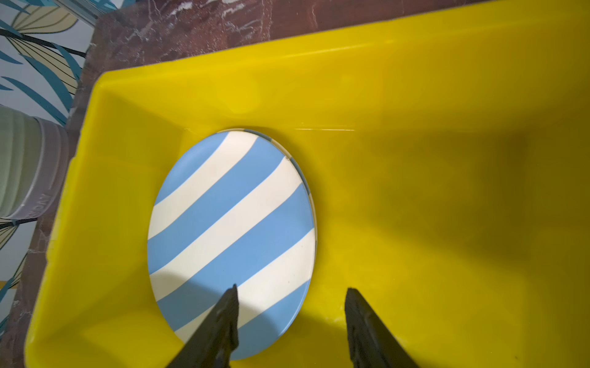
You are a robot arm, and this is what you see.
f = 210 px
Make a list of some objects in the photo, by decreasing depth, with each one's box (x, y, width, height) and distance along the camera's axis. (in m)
- blue white striped disc: [148, 130, 168, 229], 0.210 m
- yellow plastic bin: [26, 0, 564, 368], 0.157 m

